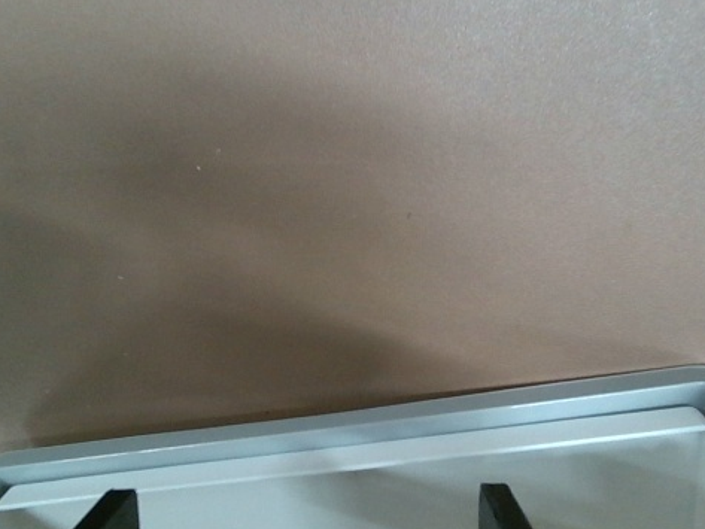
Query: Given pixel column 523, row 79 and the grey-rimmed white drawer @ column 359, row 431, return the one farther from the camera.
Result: The grey-rimmed white drawer @ column 359, row 431 sits farther back.
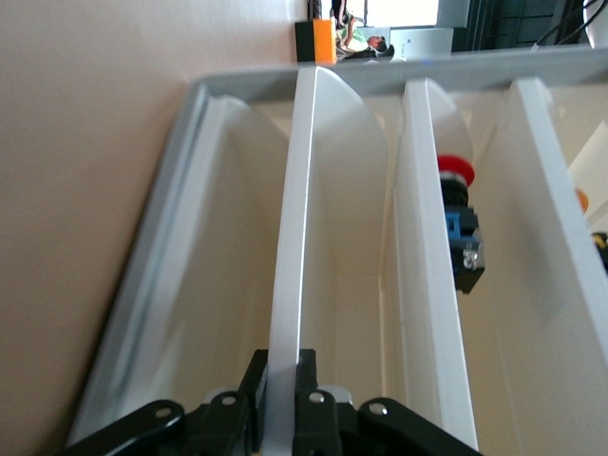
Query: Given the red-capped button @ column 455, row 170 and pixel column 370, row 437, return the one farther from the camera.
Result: The red-capped button @ column 455, row 170 sits farther back.
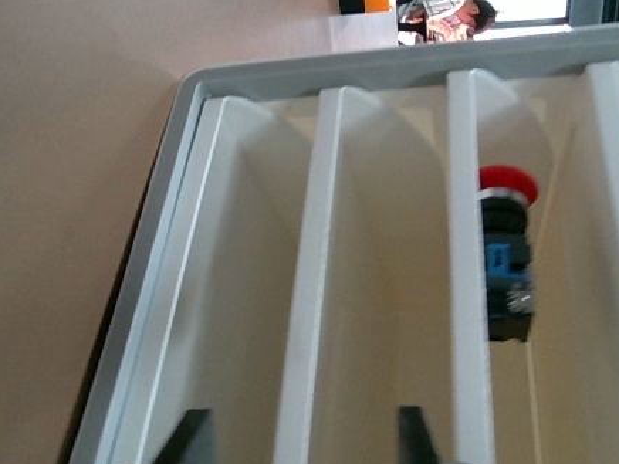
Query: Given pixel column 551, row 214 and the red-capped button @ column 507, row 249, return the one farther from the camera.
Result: Pixel column 551, row 214 sits farther back.
